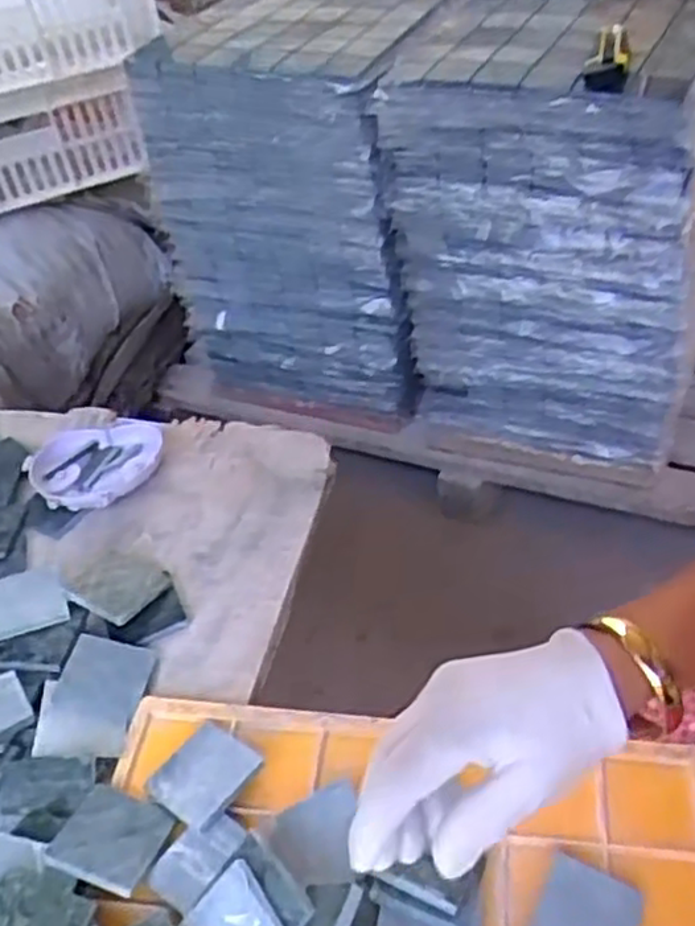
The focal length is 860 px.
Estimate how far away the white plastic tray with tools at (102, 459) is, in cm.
66.1
